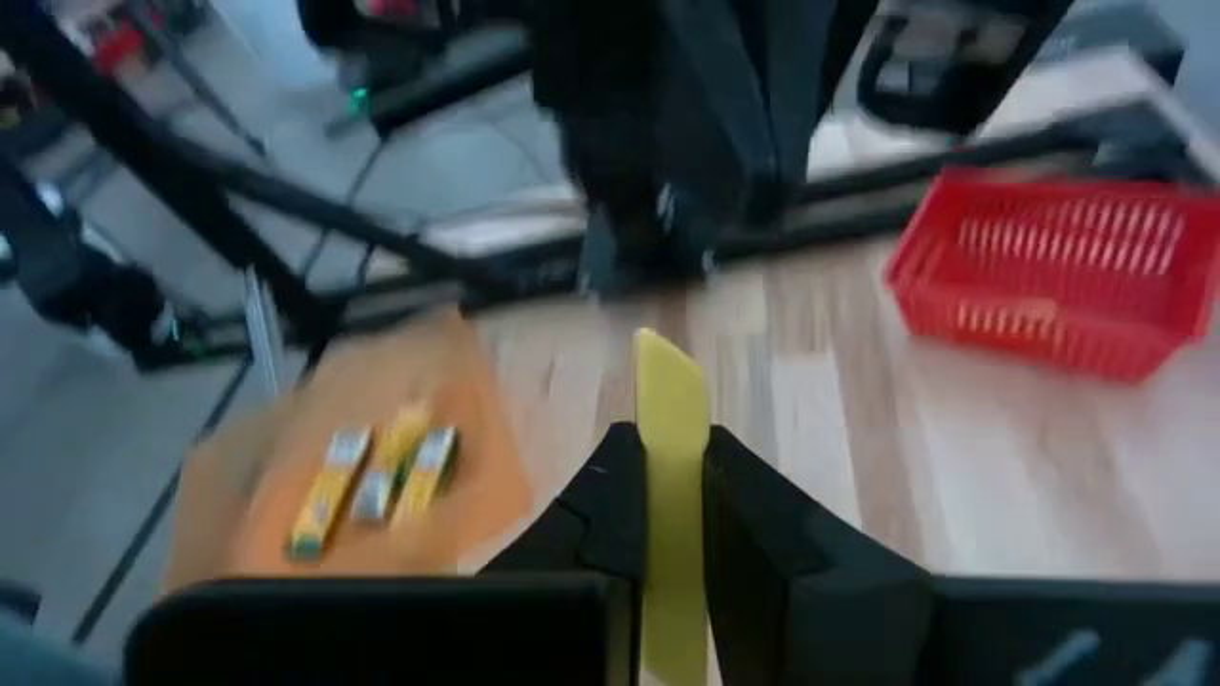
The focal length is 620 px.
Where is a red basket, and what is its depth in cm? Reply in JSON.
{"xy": [1057, 273], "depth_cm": 40.8}
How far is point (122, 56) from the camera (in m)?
4.312
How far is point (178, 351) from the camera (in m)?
0.726
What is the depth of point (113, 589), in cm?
175.9
